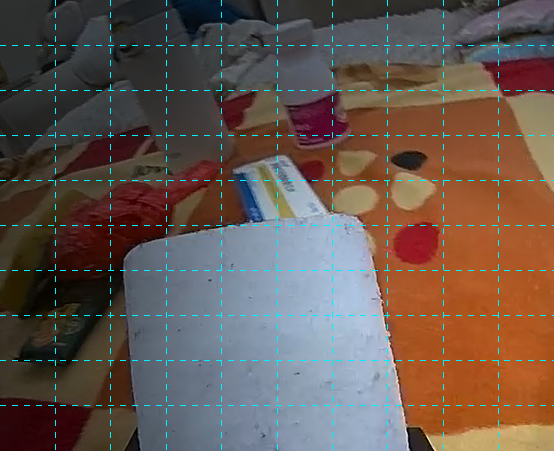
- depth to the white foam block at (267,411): 9.4cm
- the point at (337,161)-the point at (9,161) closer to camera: The point at (337,161)
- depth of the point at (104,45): 185.2cm
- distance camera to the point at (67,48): 200.2cm
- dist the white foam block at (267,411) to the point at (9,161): 88.7cm
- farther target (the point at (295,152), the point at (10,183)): The point at (10,183)
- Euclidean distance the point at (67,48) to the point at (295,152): 198.6cm
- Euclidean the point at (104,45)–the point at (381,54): 127.2cm
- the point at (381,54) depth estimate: 104.8cm
